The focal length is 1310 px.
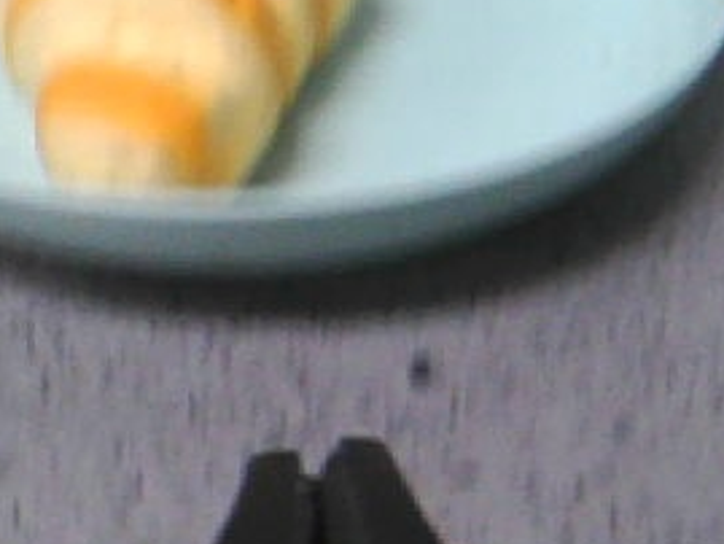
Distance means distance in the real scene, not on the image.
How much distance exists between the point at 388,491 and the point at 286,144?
0.157 meters

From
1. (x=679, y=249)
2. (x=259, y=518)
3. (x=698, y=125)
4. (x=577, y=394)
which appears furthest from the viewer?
(x=698, y=125)

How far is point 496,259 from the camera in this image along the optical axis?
0.755 feet

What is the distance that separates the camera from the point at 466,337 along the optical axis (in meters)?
0.215

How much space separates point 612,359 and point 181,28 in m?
0.091

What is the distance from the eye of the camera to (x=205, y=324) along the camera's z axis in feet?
0.709

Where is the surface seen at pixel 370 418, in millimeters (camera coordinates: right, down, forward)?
(1, 22, 200)

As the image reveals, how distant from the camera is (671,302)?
0.728ft

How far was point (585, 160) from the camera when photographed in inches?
8.43

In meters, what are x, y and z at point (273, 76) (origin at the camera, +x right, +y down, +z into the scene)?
(-0.016, -0.035, 0.233)

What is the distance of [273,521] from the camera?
0.322 feet

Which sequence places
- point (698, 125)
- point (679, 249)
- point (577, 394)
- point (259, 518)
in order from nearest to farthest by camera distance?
point (259, 518), point (577, 394), point (679, 249), point (698, 125)

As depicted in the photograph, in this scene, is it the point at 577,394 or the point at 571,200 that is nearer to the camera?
the point at 577,394

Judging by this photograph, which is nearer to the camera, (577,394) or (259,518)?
(259,518)

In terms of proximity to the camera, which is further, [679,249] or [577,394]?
[679,249]

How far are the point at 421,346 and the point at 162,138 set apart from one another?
0.053 metres

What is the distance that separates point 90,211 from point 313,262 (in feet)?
0.120

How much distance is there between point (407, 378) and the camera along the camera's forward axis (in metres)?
0.207

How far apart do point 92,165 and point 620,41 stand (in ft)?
0.415

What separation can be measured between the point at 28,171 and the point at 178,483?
8.2 cm

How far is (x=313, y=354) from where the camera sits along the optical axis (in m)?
0.211

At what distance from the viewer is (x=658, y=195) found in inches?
9.69

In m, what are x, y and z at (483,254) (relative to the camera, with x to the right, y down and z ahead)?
(0.021, -0.003, 0.231)
